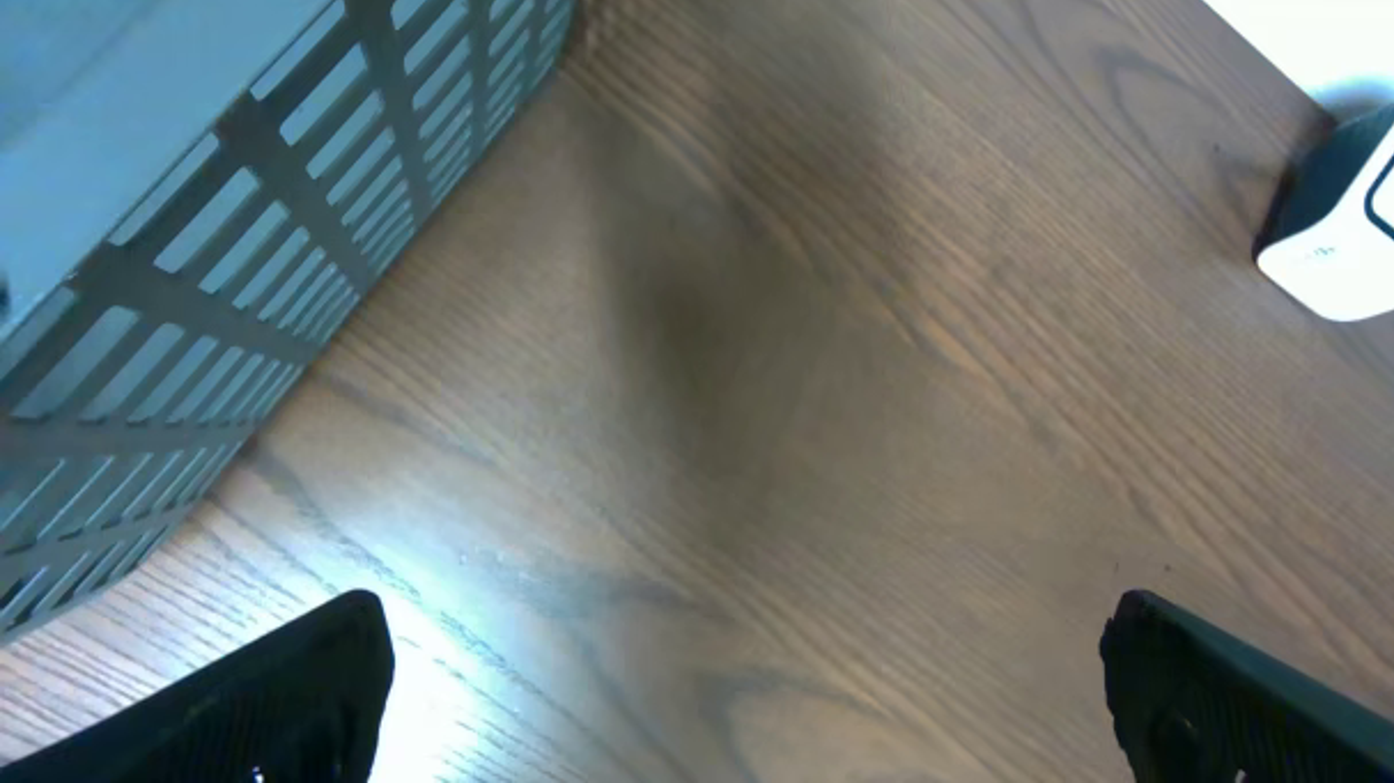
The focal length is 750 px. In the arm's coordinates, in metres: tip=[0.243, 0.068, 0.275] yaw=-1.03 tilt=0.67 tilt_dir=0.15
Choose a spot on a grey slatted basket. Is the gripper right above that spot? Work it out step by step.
Grey slatted basket: pixel (155, 357)
Where the gripper would land: (568, 524)
Offset right in the image ~ -0.115 m
Offset up in the image ~ 0.049 m
Image right, in the arm's axes = (cos(yaw), sin(yaw)) = (cos(-1.03), sin(-1.03)) = (0.515, -0.857)
Image up, in the arm's axes = (-sin(yaw), cos(yaw)) = (0.857, 0.515)
Move = offset right * image right + offset up * image up = -0.115 * (0.515, -0.857) + 0.049 * (0.857, 0.515) = (-0.017, 0.124) m
Target = tip + move = (0.243, 0.068) + (-0.017, 0.124) = (0.226, 0.192) m
Distance to move = sqrt((-0.017)**2 + 0.124**2) = 0.125 m
Lined up (within 0.02 m)? 0.125 >= 0.02, so no
